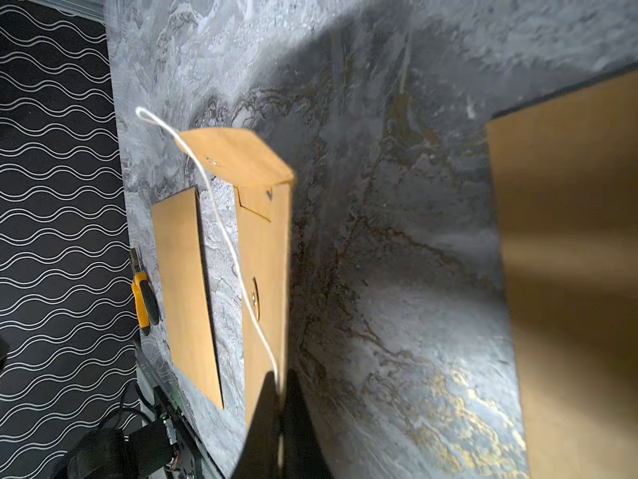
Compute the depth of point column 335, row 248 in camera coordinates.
0.160 m

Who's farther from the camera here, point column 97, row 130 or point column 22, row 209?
Point column 97, row 130

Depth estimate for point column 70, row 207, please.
0.526 m

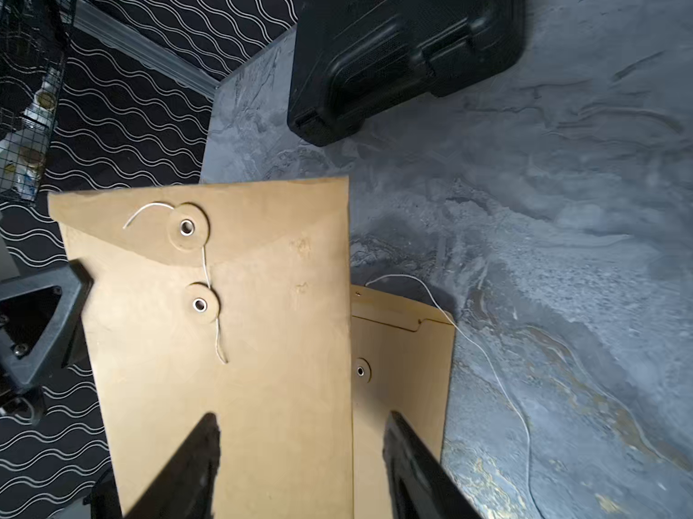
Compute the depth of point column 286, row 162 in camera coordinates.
0.467 m

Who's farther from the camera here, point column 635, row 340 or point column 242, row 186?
Point column 635, row 340

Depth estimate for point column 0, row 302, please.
0.172 m

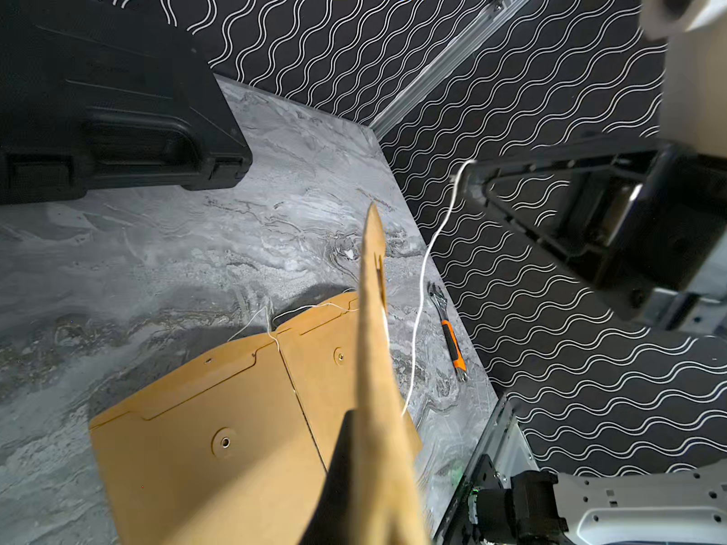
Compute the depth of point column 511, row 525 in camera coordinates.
0.465 m

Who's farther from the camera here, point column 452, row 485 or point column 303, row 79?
Point column 303, row 79

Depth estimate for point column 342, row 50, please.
0.577 m

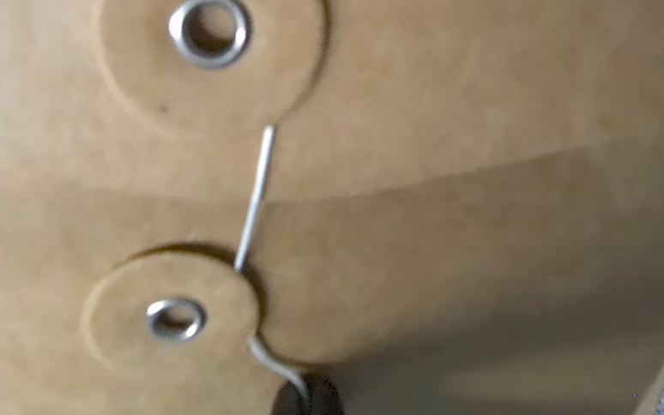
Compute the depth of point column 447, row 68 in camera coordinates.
0.072 m

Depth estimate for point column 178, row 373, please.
0.099 m

